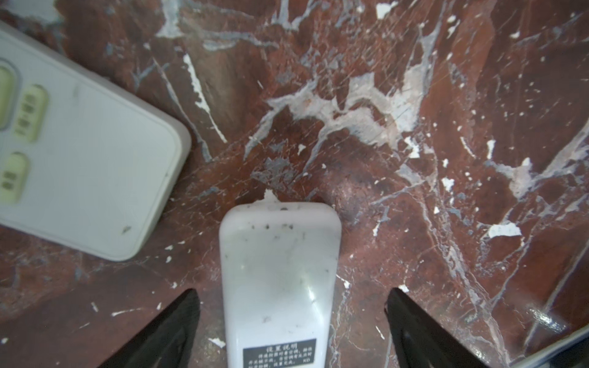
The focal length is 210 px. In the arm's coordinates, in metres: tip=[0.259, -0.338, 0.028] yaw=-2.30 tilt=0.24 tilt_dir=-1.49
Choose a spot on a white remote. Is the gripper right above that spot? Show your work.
White remote: at (278, 270)
Spot straight below the gripper: (290, 298)
Offset right in the picture ≈ -0.005 m
Offset up in the picture ≈ 0.014 m
Picture right, in the arm's axes = (cos(yaw), sin(yaw)) = (cos(-2.30), sin(-2.30)) = (-0.666, -0.746)
Picture up, in the arm's axes = (-sin(yaw), cos(yaw)) = (0.746, -0.666)
Move = offset right × picture right + offset up × picture up = -0.005 × (-0.666, -0.746) + 0.014 × (0.746, -0.666) = (0.014, -0.006) m
Goal = tip + move = (0.259, -0.338) + (0.014, -0.006) = (0.273, -0.344) m
Distance to move = √(0.014² + (-0.006)²) = 0.015 m
Lined up (within 0.02 m)? 0.015 < 0.02, so yes
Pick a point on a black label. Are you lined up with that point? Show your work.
Black label: at (280, 352)
Spot straight below the gripper: (290, 298)
Offset right in the picture ≈ -0.005 m
Offset up in the picture ≈ -0.032 m
Picture right, in the arm's axes = (cos(yaw), sin(yaw)) = (cos(-2.30), sin(-2.30)) = (-0.666, -0.746)
Picture up, in the arm's axes = (-sin(yaw), cos(yaw)) = (0.746, -0.666)
Move = offset right × picture right + offset up × picture up = -0.005 × (-0.666, -0.746) + (-0.032) × (0.746, -0.666) = (-0.021, 0.025) m
Goal = tip + move = (0.259, -0.338) + (-0.021, 0.025) = (0.238, -0.313) m
Distance to move = √((-0.021)² + 0.025²) = 0.033 m
Lined up (within 0.02 m)? 0.033 ≥ 0.02, so no
